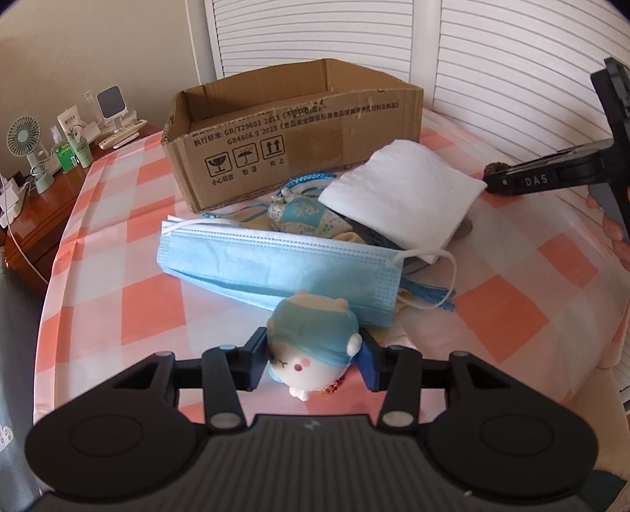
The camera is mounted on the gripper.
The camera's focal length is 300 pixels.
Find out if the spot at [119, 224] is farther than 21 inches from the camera No.
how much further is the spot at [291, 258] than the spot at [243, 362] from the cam 3.1 inches.
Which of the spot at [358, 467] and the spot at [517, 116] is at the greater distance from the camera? The spot at [517, 116].
